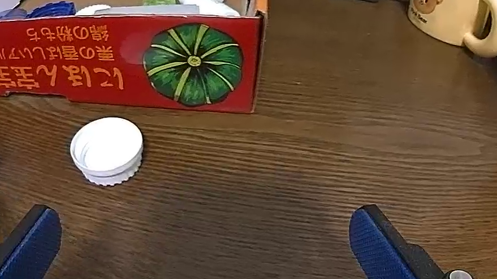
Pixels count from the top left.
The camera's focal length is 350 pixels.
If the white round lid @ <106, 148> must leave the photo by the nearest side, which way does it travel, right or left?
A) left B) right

A

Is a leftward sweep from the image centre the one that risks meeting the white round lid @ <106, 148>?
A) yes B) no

A

